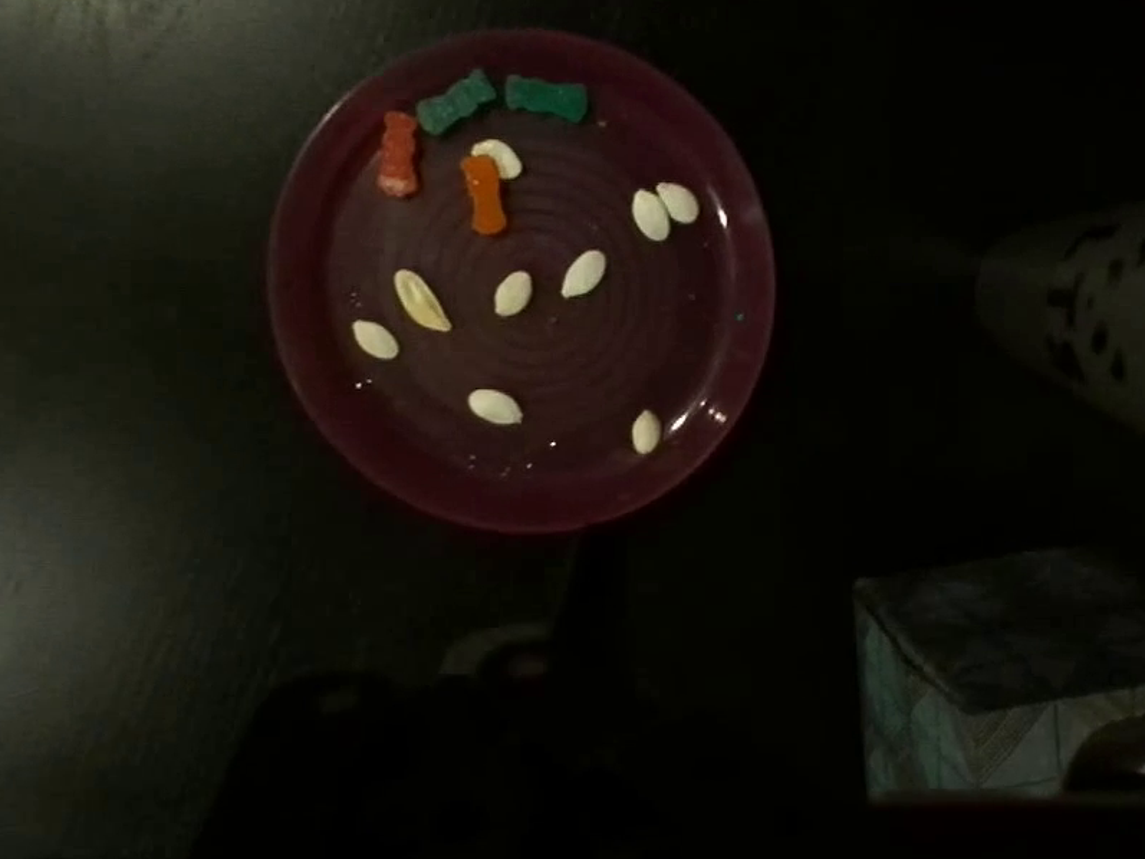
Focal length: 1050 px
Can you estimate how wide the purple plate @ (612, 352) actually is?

18.8 centimetres, roughly.

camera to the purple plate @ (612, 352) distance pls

That's 42.2 centimetres.

